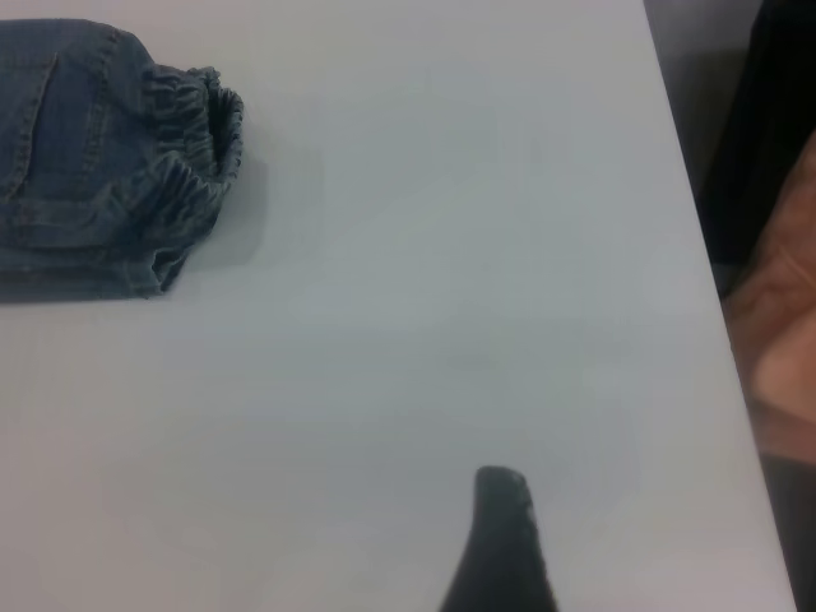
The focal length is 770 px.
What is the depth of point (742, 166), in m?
0.776
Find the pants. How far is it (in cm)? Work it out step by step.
Position in the image: (91, 166)
Edge pixels: (121, 31), (121, 297)
Span in the image = 297 − 31 = 266 px
True span ≈ 18.1 cm
Depth = focal length × true span ÷ span in the image = 770 × 18.1 ÷ 266 = 52.4 cm
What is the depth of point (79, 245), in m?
0.469
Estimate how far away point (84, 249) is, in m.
0.470
